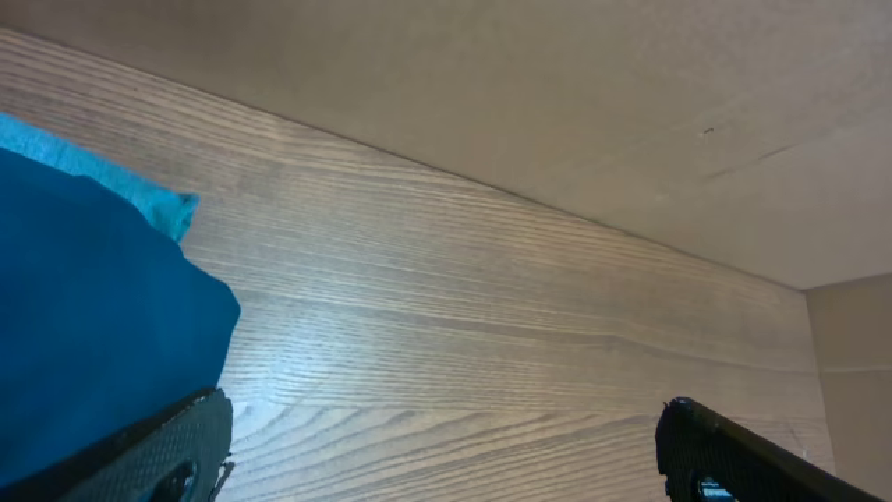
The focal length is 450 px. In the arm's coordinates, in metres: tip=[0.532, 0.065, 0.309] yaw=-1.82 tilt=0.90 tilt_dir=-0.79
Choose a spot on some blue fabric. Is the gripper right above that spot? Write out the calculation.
Blue fabric: pixel (119, 318)
Spot straight below the gripper: (222, 388)
Error right in the image ≈ -0.068 m
Error up in the image ≈ 0.033 m
Image right, in the arm's axes = (cos(yaw), sin(yaw)) = (cos(-1.82), sin(-1.82)) = (-0.247, -0.969)
Image up, in the arm's axes = (-sin(yaw), cos(yaw)) = (0.969, -0.247)
Move = error right · image right + error up · image up = -0.068 · (-0.247, -0.969) + 0.033 · (0.969, -0.247) = (0.049, 0.058) m
Goal = tip + move = (0.532, 0.065) + (0.049, 0.058) = (0.581, 0.123) m
Length of the move = √(0.049² + 0.058²) = 0.076 m
Lined up (within 0.02 m)? 0.076 ≥ 0.02, so no
